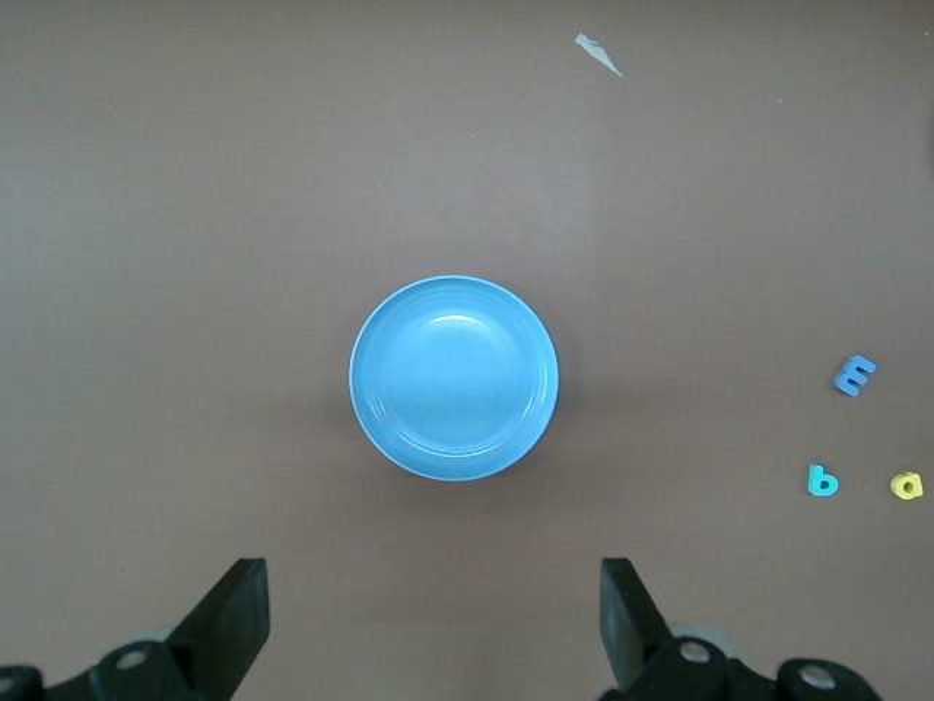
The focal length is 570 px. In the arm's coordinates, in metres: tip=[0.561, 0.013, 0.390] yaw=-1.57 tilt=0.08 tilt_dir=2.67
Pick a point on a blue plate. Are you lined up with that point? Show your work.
Blue plate: at (453, 361)
Spot straight below the gripper: (476, 356)
Gap right in the image ≈ -0.022 m
Gap up in the image ≈ -0.005 m
Image right, in the arm's axes = (cos(yaw), sin(yaw)) = (cos(-1.57), sin(-1.57)) = (0.001, -1.000)
Image up, in the arm's axes = (-sin(yaw), cos(yaw)) = (1.000, 0.001)
Move = gap right · image right + gap up · image up = -0.022 · (0.001, -1.000) + (-0.005) · (1.000, 0.001) = (-0.005, 0.022) m
Target = tip + move = (0.561, 0.013) + (-0.005, 0.022) = (0.556, 0.035) m
Distance to move = √((-0.005)² + 0.022²) = 0.023 m
Lined up (within 0.02 m)? 0.023 ≥ 0.02, so no
